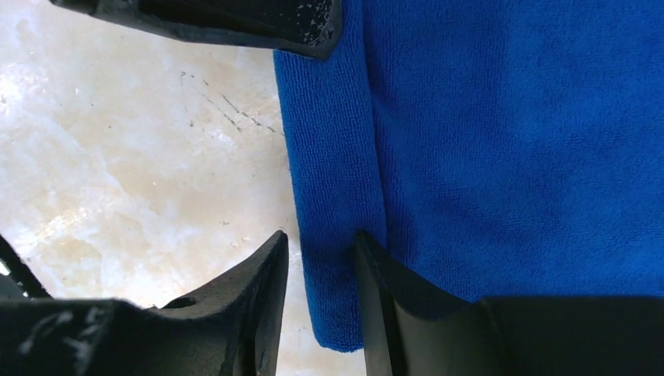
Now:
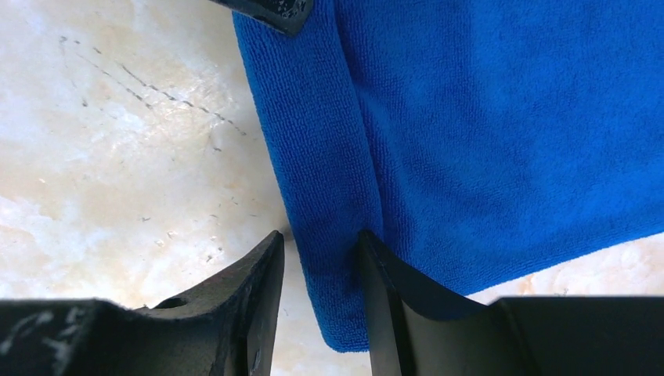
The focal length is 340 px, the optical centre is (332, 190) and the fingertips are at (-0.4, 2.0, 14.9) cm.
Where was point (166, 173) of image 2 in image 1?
[246, 186]
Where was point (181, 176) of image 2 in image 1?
[258, 190]
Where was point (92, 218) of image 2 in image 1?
[185, 217]
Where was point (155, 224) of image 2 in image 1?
[232, 228]
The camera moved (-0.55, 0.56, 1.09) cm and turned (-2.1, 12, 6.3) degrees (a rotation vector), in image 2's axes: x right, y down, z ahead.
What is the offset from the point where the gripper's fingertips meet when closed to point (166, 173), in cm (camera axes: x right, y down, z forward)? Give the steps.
In image 1: (246, 186)
Lens distortion: small
With the camera's turn undone = (246, 186) rotated by (2.1, -12, -6.3) degrees = (164, 187)
Shift in y = 187 − 173 = 14 px
Pixels from centre = 187 − 190 = -3 px
Depth = (focal length × move down − pixels from centre × move ahead) / shift = (340 × 0.56 − (-3) × 1.09) / 14 = (190.4 − (-3.27)) / 14 = 193.67 / 14 = 13.8 cm
Right of the camera = (x − centre x) × depth / focal length = (166 − 332) × 13.8 / 340 = -6.7 cm
Down from the camera = (y − centre y) × depth / focal length = (173 − 190) × 13.8 / 340 = -0.7 cm
Offset = (right, down, depth) − fingertips = (-6.7, -0.7, 13.8) − (-0.4, 2.0, 14.9) = (-6.3, -2.7, -1.1) cm
Between the fingers? no
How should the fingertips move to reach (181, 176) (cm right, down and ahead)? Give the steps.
In image 1: (258, 190)
Lens distortion: small
With the camera's turn undone = (258, 190) rotated by (2.1, -12, -6.3) degrees = (179, 190)
Shift in y = 190 − 176 = 14 px
Pixels from centre = 190 − 190 = 0 px
Depth = (focal length × move down − pixels from centre × move ahead) / shift = (340 × 0.56 − 0 × 1.09) / 14 = (190.4 − 0) / 14 = 190.4 / 14 = 13.6 cm
Right of the camera = (x − centre x) × depth / focal length = (181 − 332) × 13.6 / 340 = -6.0 cm
Down from the camera = (y − centre y) × depth / focal length = (176 − 190) × 13.6 / 340 = -0.6 cm
Offset = (right, down, depth) − fingertips = (-6.0, -0.6, 13.6) − (-0.4, 2.0, 14.9) = (-5.6, -2.6, -1.3) cm
Between the fingers? no
